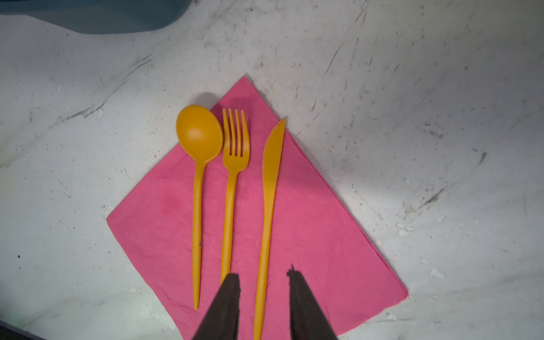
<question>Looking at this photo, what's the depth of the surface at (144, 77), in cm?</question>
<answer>18.4</answer>
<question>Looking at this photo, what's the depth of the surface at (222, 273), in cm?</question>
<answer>18.8</answer>
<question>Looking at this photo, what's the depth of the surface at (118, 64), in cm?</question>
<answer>18.7</answer>
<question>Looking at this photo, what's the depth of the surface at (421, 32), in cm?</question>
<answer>14.4</answer>
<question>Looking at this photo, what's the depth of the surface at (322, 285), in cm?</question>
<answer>17.8</answer>
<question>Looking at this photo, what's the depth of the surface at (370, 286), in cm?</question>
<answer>17.2</answer>
